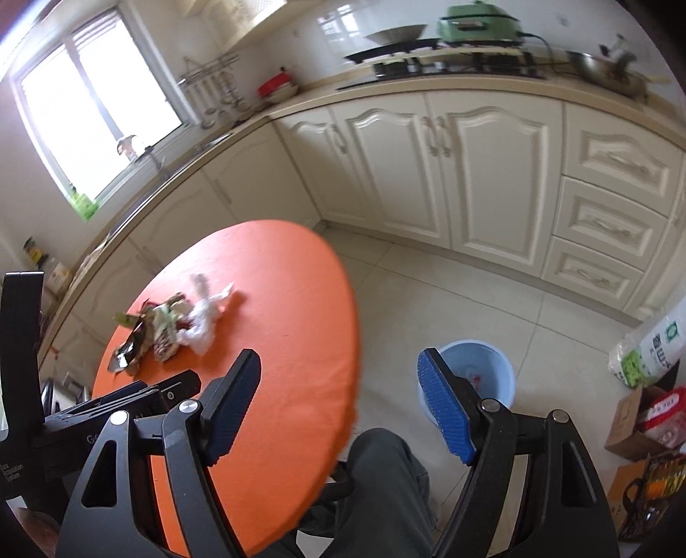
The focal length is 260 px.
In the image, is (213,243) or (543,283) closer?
(213,243)

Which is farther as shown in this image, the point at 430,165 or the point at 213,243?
the point at 430,165

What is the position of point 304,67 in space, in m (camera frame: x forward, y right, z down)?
(1.285, -0.214, -1.386)

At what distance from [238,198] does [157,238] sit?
41.3 cm

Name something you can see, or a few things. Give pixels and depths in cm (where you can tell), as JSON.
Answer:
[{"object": "green appliance", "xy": [476, 21]}, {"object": "light blue bucket", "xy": [480, 373], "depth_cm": 64.8}]

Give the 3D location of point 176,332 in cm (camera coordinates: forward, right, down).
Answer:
(28.8, -20.4, 6.4)

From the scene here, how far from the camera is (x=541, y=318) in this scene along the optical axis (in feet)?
2.500

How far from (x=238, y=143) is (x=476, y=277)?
118.7cm

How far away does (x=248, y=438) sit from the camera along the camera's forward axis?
19.2cm

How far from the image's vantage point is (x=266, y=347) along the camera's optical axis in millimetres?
254

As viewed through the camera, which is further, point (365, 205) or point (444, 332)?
point (365, 205)

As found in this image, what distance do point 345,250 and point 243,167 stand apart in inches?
26.23

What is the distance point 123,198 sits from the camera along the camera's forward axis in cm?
113.4

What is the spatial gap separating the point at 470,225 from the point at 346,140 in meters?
0.570

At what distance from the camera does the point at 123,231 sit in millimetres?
786

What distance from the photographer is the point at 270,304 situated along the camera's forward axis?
29.4cm

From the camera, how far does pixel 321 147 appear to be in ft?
3.443

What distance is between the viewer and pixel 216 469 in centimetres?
17.8
